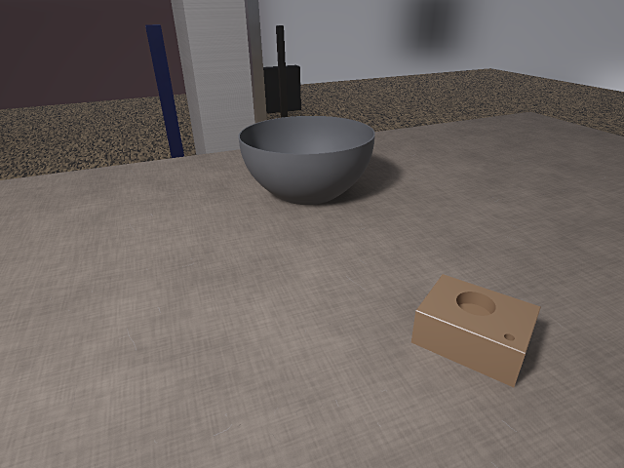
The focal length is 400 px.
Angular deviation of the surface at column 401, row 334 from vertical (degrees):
90
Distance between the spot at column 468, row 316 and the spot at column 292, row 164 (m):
0.237
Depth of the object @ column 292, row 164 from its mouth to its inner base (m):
0.074
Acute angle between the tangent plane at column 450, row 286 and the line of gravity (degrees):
90
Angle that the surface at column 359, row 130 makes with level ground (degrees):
86
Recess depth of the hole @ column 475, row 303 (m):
0.011
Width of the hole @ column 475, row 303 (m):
0.026
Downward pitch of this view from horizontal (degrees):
30
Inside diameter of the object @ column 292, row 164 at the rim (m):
0.160
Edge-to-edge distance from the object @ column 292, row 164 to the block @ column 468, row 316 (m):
0.174
